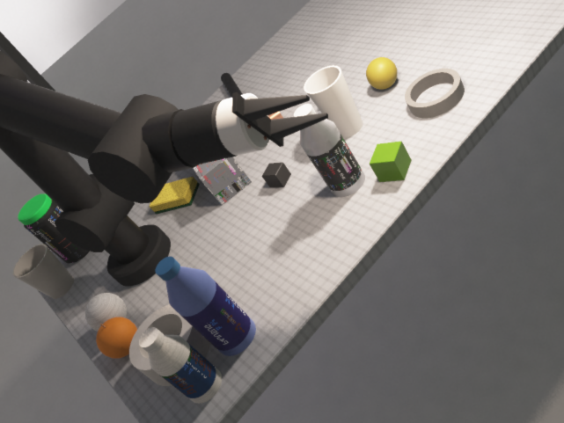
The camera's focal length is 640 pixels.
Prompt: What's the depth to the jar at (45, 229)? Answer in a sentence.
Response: The depth is 124.3 centimetres.

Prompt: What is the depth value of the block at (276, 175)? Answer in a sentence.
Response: The block at (276, 175) sits about 110.5 centimetres away.

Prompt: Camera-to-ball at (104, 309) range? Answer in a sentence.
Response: The depth is 104.7 centimetres.

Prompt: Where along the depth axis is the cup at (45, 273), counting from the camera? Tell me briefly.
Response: About 120.5 centimetres from the camera.

